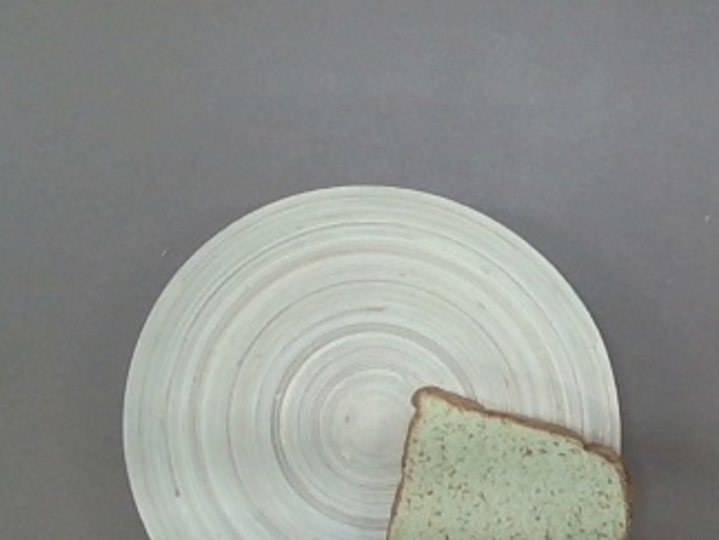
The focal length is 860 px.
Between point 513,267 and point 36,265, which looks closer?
point 513,267

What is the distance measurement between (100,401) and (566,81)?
36.0cm

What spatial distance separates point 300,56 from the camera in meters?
0.553

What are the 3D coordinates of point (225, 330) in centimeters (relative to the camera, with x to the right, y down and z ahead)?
(-8.0, 3.7, 54.4)

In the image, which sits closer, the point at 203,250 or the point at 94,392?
the point at 203,250

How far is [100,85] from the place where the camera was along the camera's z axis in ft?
1.884

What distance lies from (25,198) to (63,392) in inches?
4.91

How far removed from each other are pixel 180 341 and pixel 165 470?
0.081 metres

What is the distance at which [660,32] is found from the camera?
51.3cm

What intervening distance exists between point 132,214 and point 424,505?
260 mm

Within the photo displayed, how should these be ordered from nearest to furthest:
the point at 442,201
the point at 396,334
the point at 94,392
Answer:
the point at 442,201, the point at 396,334, the point at 94,392

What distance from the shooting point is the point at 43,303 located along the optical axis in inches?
23.09

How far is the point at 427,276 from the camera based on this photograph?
1.717 ft

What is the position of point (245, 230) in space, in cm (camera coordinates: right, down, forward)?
(-6.5, -2.3, 52.5)

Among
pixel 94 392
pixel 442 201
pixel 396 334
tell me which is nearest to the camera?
pixel 442 201

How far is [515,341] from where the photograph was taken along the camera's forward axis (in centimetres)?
51.3

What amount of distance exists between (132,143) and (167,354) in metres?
0.136

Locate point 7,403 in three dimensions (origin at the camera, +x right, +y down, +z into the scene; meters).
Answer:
(-0.224, 0.087, 0.592)

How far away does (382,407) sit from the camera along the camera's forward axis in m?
0.544

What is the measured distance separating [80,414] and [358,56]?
0.952 ft

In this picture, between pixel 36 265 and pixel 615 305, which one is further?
pixel 36 265

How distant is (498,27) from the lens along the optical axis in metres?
0.531

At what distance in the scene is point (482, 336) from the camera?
52.1cm
